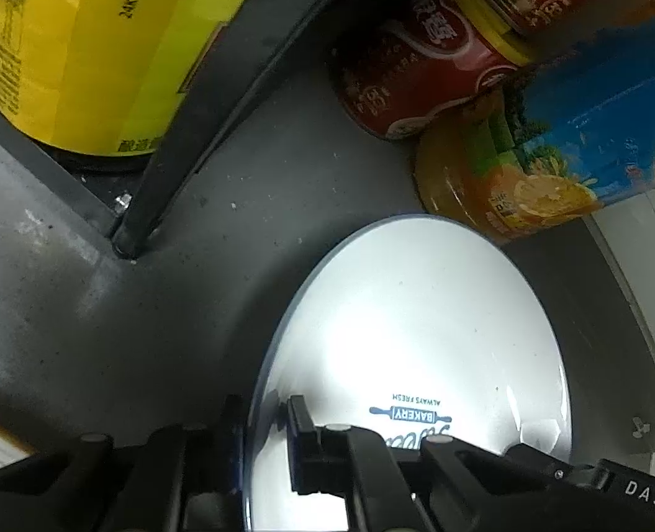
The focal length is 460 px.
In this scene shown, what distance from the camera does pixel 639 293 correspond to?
0.319 m

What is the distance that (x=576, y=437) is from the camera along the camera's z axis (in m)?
0.307

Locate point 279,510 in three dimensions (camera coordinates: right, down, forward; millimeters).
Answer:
(-15, 85, 145)

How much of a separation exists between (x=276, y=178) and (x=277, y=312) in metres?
0.059

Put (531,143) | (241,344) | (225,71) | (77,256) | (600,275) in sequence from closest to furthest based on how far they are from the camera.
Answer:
(225,71)
(77,256)
(241,344)
(531,143)
(600,275)

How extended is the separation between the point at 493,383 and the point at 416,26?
179 millimetres

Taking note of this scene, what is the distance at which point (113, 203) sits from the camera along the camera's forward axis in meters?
0.130

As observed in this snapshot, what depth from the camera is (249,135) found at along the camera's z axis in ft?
0.645

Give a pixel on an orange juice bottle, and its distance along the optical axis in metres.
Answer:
(583, 130), 0.170 metres

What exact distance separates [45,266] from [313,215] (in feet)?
0.376

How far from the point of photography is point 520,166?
19.8 cm

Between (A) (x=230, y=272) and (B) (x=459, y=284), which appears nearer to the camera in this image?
(A) (x=230, y=272)

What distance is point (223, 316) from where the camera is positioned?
0.551 ft

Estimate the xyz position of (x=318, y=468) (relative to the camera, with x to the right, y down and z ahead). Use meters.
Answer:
(-0.001, 0.048, 0.102)

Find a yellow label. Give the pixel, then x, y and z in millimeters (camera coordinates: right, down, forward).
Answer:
[85, 37], at (-51, -52, 83)

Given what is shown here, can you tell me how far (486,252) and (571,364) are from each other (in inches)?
6.99

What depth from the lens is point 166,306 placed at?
15.6cm

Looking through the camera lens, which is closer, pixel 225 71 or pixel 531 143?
pixel 225 71

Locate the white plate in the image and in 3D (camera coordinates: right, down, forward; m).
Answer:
(421, 329), at (0.044, 0.029, 0.210)

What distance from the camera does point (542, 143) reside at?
186 mm
